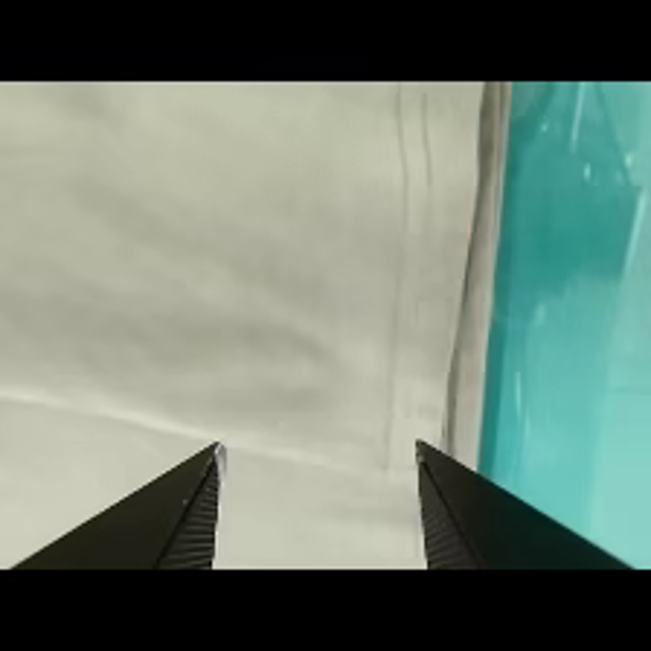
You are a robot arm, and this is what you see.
Input: What distance separates the point at [486, 138] from the point at [356, 370]? [inches] Reply in plain English.
Output: approx 3.7 inches
Input: Estimate the distance between the camera and the point at [504, 172]. [inches] Reply in plain English.
Output: It's roughly 8.3 inches from the lens.
Input: What depth would a depth sensor at the camera report for the point at [437, 329]? [inches] Reply in plain English.
Output: The point at [437, 329] sits about 9.4 inches away.
Input: Estimate how far from the lens the point at [356, 370] is. [inches] Reply in plain English.
Output: Approximately 9.9 inches.
Input: From the camera, how far is the point at [364, 376]? [inches] Reply in plain English.
Output: Somewhere near 10.0 inches.
